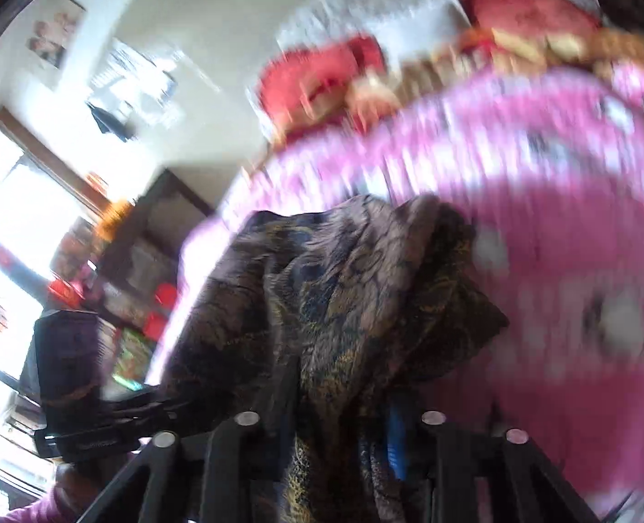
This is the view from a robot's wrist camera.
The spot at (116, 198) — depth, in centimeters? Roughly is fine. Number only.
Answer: 180
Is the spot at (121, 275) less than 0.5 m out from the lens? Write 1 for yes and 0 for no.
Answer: 0
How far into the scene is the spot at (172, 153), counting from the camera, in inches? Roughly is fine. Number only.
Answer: 58
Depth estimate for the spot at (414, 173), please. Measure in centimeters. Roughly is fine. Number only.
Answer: 24
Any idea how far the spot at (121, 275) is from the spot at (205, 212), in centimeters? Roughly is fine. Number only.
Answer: 78
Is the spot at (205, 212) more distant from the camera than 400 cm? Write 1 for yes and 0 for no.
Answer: 0
